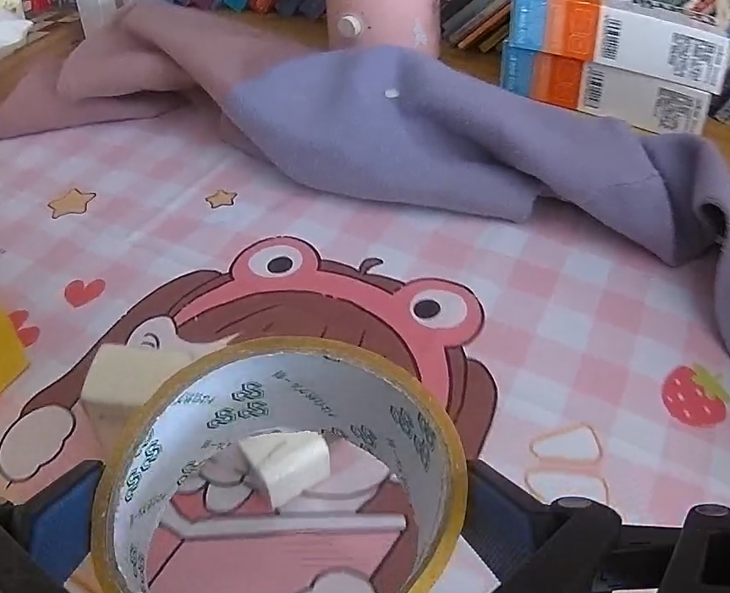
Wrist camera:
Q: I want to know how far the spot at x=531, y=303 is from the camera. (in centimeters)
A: It's 33.1 centimeters away.
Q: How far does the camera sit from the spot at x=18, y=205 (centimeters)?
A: Depth: 41.2 centimeters.
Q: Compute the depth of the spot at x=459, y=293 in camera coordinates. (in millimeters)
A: The depth is 338 millimeters.
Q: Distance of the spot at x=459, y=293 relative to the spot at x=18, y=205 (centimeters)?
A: 32.0 centimeters
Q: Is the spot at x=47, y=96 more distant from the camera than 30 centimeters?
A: Yes.
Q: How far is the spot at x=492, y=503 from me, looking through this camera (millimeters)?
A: Looks like 114 millimeters.
